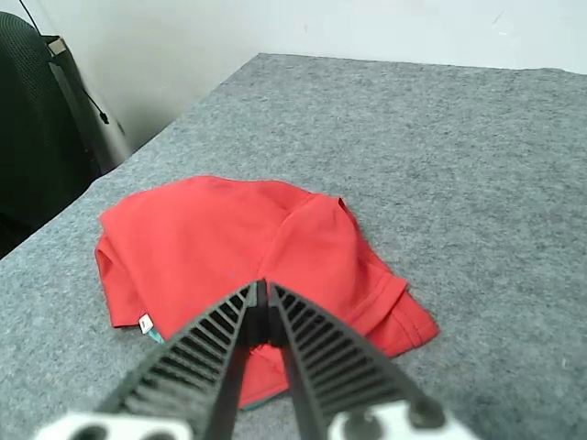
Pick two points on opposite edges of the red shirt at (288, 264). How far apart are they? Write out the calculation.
Physical size ≈ 23.0 cm
Edges: (97, 250), (392, 272)
Apparent size = √((392 − 97)² + (272 − 250)²) = 296 px
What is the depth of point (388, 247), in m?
0.308
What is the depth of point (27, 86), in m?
0.501
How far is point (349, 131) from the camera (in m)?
0.423
